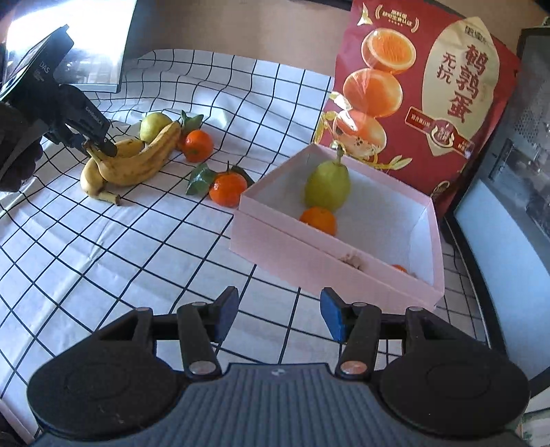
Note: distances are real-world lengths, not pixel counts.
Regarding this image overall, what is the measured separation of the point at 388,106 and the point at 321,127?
0.12 m

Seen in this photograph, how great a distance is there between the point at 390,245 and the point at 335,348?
0.596ft

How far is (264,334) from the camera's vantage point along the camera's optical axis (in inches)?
7.72

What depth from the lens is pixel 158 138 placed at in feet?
1.06

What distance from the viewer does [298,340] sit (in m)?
0.20

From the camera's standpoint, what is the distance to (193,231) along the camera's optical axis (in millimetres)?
264

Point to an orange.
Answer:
(319,220)

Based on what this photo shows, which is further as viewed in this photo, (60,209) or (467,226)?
(467,226)

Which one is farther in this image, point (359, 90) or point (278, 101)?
point (278, 101)

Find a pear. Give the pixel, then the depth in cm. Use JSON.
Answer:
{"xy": [328, 185], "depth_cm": 30.3}

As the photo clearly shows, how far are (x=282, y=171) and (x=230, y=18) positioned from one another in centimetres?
36.0

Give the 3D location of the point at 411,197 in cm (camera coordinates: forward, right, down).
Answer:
(33.1, 19.2, -5.0)

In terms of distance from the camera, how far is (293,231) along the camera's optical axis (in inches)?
8.27

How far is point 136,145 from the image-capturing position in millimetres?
340

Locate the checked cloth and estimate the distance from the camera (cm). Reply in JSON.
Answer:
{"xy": [102, 240], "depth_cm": 22.1}

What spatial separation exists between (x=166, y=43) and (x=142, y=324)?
581 millimetres

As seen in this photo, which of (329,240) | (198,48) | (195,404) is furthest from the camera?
(198,48)

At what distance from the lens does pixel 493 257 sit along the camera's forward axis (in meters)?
0.25

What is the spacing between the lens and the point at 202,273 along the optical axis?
22.7cm

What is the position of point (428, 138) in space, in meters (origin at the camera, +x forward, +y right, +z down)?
(0.296, 0.209, -0.131)

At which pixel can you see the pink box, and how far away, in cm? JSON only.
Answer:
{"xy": [309, 260], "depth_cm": 21.8}
